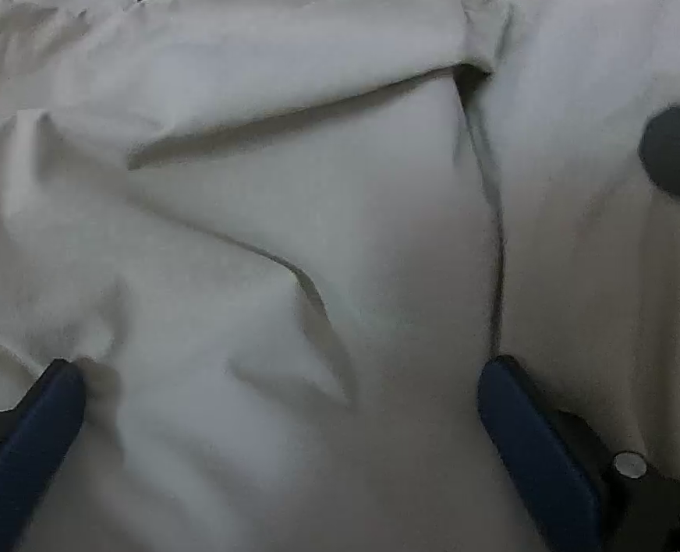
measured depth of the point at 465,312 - 11.9 cm
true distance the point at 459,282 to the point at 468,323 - 1.0 cm
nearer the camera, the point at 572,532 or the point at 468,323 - The point at 572,532
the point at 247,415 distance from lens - 10.0 cm
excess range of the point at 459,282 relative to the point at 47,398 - 3.4 cm
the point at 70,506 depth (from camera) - 9.1 cm
